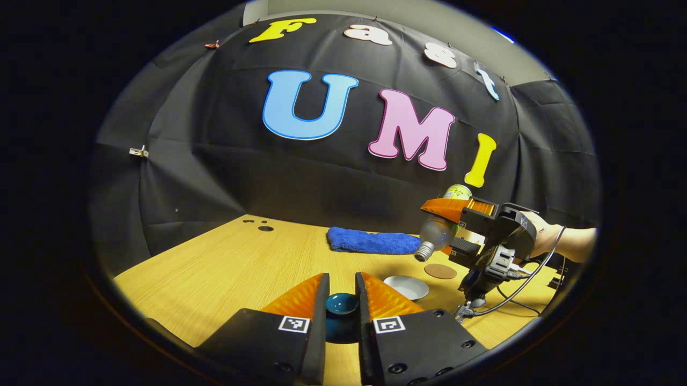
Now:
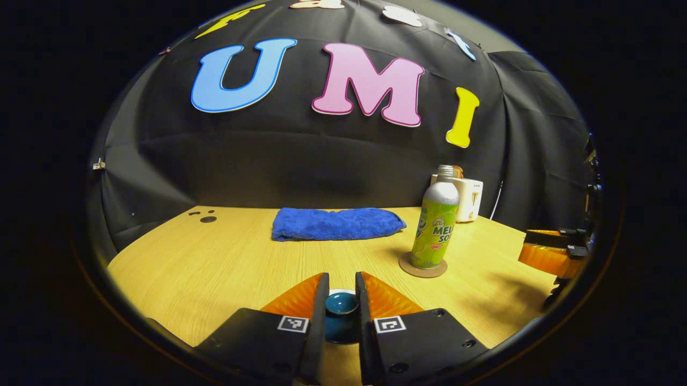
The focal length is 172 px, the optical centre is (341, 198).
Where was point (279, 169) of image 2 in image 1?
[335, 195]
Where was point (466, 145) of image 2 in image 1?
[480, 185]
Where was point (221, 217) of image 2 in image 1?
[277, 228]
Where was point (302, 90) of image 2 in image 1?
[361, 131]
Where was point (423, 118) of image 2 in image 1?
[448, 163]
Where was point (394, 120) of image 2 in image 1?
[427, 165]
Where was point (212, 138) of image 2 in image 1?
[279, 160]
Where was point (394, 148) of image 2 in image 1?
[423, 187]
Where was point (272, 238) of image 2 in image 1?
[332, 249]
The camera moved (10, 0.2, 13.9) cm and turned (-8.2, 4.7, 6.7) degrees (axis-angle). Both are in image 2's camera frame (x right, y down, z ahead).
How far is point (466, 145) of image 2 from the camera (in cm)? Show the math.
Same point in image 1: (480, 185)
Lens distortion: too large to triangulate
Estimated depth ~ 55.7 cm
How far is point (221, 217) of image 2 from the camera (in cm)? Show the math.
Same point in image 1: (277, 228)
Lens distortion: too large to triangulate
Estimated depth ~ 43.3 cm
